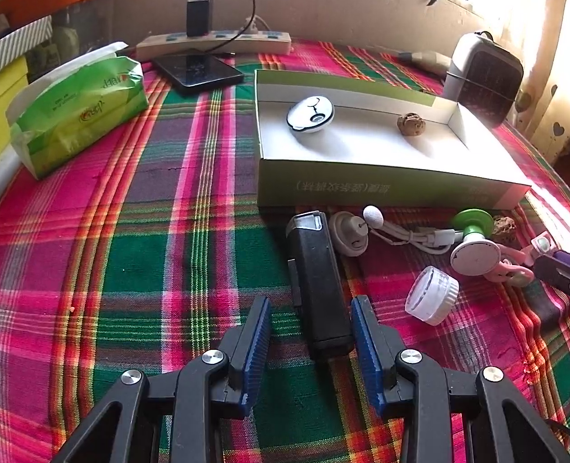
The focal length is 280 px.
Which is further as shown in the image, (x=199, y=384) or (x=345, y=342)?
(x=345, y=342)

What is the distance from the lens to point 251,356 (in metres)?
0.08

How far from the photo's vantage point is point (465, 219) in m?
0.15

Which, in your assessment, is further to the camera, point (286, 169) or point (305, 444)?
point (286, 169)

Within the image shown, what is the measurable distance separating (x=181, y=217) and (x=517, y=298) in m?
0.23

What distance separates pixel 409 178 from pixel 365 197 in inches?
1.21

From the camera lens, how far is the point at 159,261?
13.8 cm

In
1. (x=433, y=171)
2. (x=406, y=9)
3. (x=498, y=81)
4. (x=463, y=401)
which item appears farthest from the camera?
(x=406, y=9)

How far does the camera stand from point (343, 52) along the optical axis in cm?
43.6

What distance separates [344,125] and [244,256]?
16.3 centimetres

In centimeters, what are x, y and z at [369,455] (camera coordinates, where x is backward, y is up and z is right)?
(-8.7, -9.7, 3.4)

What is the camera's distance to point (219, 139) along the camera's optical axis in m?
0.21

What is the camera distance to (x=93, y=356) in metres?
0.10

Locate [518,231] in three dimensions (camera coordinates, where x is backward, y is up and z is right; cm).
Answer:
(-18.5, 0.0, 20.9)

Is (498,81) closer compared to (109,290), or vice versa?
(109,290)

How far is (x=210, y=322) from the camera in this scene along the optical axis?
0.399 ft

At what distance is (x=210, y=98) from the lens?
0.25 m

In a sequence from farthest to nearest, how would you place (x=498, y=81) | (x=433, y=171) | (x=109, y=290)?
(x=498, y=81) → (x=433, y=171) → (x=109, y=290)

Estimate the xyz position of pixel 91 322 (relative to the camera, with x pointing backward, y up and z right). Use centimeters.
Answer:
(-11.1, -4.5, -10.0)

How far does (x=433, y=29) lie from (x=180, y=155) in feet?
2.17

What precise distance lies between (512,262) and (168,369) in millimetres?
221

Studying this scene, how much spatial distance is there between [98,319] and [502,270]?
23.7 cm

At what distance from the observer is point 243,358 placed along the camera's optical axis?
79 mm
